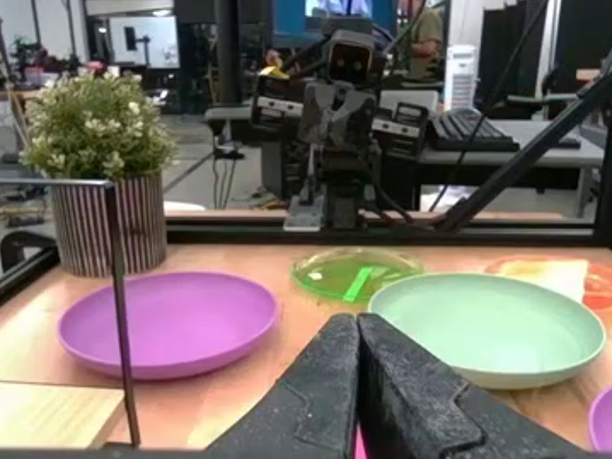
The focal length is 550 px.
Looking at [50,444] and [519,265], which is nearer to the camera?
[50,444]

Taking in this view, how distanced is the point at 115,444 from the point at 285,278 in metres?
0.313

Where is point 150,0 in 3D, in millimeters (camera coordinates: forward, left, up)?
(4423, 1226, 1801)

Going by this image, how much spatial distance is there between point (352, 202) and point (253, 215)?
16.4 cm

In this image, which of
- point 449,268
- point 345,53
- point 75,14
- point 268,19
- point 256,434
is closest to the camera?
point 256,434

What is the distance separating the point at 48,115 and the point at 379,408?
62.1 cm

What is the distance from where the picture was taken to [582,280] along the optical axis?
0.619 metres

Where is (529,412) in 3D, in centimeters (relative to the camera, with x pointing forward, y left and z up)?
(39.0, -16.1, -13.1)

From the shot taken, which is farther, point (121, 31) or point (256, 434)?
point (121, 31)

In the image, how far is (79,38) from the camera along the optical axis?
4.424 meters

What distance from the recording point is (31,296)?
1.957ft

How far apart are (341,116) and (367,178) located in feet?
0.716

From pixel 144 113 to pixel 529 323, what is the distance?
46.1cm

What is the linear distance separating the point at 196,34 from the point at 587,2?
2.771 meters

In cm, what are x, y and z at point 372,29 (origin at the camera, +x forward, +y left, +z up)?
(62.3, -7.4, 22.2)

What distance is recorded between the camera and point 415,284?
21.53 inches

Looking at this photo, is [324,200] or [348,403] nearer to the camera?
[348,403]

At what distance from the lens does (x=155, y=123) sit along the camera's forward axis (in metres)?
0.645

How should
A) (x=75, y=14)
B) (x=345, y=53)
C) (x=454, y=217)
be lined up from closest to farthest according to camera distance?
(x=345, y=53)
(x=454, y=217)
(x=75, y=14)

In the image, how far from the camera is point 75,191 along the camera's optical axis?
0.614m

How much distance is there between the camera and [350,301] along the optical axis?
0.572 m

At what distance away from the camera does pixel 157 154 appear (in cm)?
63.7

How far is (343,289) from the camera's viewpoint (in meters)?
0.599
